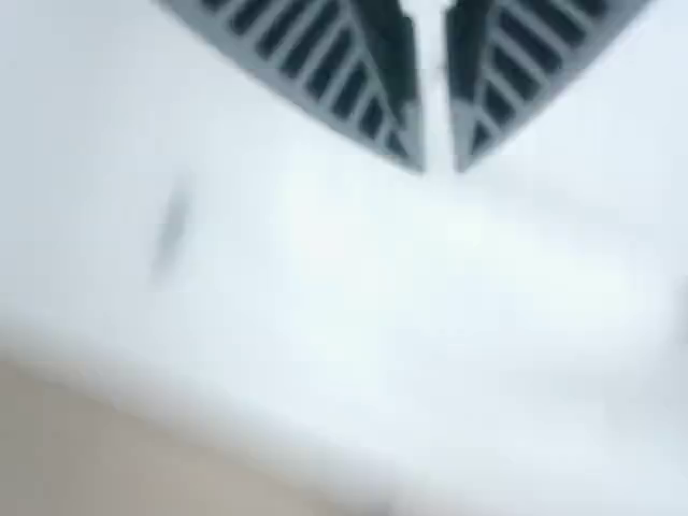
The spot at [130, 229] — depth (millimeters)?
around 344 mm
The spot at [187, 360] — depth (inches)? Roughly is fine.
around 13 in
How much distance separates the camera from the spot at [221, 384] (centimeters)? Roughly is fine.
around 32 cm
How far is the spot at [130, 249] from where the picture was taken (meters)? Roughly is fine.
around 0.34 m
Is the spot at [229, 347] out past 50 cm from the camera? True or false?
false
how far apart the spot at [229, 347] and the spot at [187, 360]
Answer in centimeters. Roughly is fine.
around 3 cm
